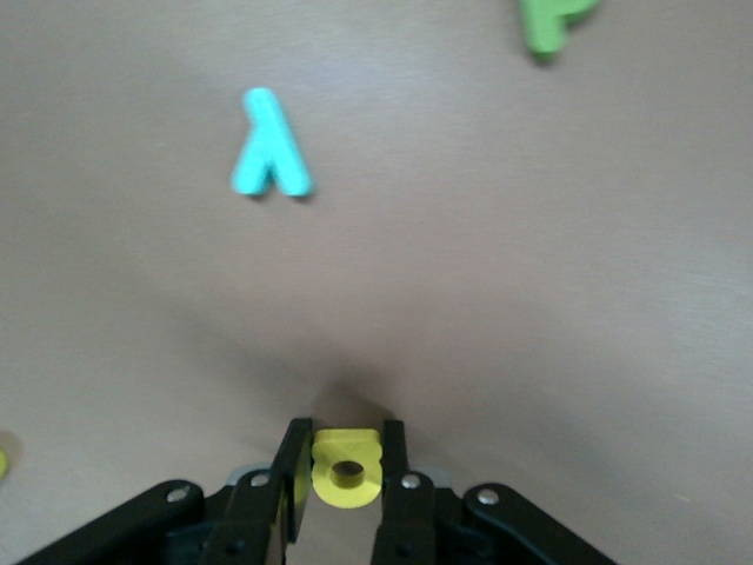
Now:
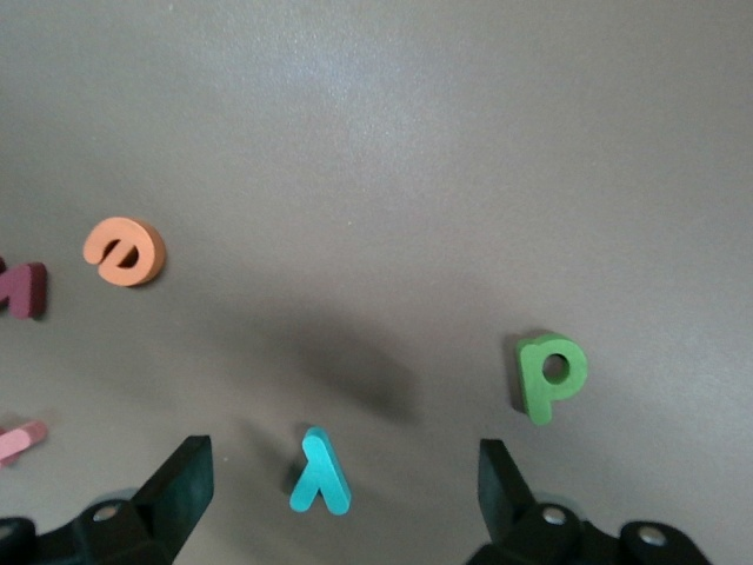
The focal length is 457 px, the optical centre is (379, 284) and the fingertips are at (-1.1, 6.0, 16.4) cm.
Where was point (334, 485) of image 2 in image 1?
[284, 155]
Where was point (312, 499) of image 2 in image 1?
[260, 177]
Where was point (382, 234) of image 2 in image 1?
out of view
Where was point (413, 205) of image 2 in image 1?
out of view
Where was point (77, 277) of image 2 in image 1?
out of view
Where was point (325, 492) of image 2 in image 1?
[274, 165]
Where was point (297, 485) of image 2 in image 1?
[239, 156]
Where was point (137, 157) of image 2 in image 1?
out of view
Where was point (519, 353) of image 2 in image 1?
out of view
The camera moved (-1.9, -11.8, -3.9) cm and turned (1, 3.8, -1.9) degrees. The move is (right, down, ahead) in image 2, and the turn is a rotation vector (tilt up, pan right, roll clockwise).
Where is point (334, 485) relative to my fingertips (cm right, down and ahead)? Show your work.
Match in image 1: (284, 155)
Lens distortion: small
With the camera's turn undone = (284, 155) rotated by (-1, -3.8, 1.9) degrees = (257, 158)
Shift in y = 158 - 485 = -327 px
Pixels from centre = 158 - 284 = -126 px
Depth = (focal length * move down - pixels from centre * move ahead) / shift = (457 * (-11.8) - (-126) * (-3.9)) / (-327) = (-5392.6 - 491.4) / (-327) = -5884 / (-327) = 18.0 cm
Right of the camera = (x - centre x) * depth / focal length = (334 - 379) * 18.0 / 457 = -1.8 cm
Down from the camera = (y - centre y) * depth / focal length = (485 - 284) * 18.0 / 457 = 7.9 cm
Offset = (right, down, depth) - fingertips = (-1.8, 7.9, 18.0) - (-1.1, 6.0, 16.4) = (-0.7, 1.9, 1.6) cm
Between the fingers? no
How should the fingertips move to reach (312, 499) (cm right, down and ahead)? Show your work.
Match in image 1: (260, 177)
Lens distortion: small
With the camera's turn undone = (260, 177) rotated by (-1, -3.8, 1.9) degrees = (231, 179)
Shift in y = 179 - 499 = -320 px
Pixels from centre = 179 - 284 = -105 px
Depth = (focal length * move down - pixels from centre * move ahead) / shift = (457 * (-11.8) - (-105) * (-3.9)) / (-320) = (-5392.6 - 409.5) / (-320) = -5802.1 / (-320) = 18.1 cm
Right of the camera = (x - centre x) * depth / focal length = (312 - 379) * 18.1 / 457 = -2.7 cm
Down from the camera = (y - centre y) * depth / focal length = (499 - 284) * 18.1 / 457 = 8.5 cm
Offset = (right, down, depth) - fingertips = (-2.7, 8.5, 18.1) - (-1.1, 6.0, 16.4) = (-1.6, 2.5, 1.7) cm
Between the fingers? no
